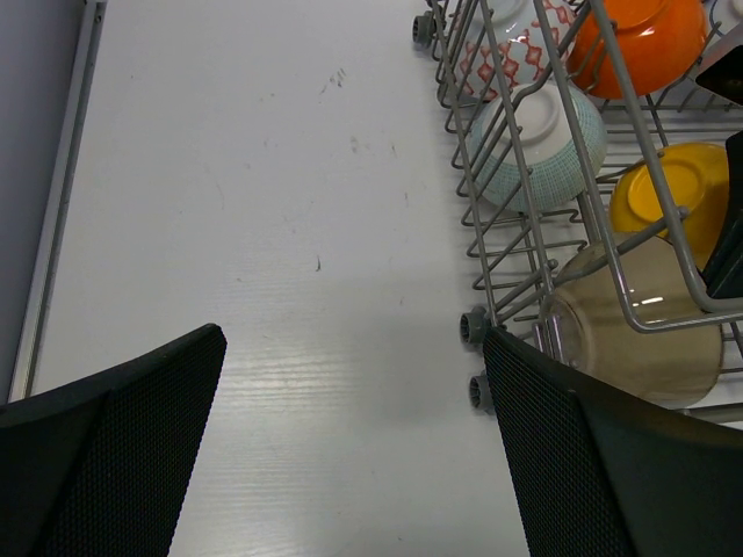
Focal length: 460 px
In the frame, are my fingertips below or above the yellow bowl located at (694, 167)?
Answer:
Below
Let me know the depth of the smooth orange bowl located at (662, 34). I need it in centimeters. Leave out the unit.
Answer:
37.6
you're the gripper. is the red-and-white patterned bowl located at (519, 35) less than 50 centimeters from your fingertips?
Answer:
Yes
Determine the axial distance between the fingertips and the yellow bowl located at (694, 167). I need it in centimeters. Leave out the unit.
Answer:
19.2
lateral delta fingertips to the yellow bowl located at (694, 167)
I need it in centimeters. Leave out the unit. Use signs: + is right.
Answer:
23.8
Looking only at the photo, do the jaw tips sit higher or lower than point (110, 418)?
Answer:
Higher
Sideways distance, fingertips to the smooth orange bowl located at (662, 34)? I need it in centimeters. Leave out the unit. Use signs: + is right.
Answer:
24.7
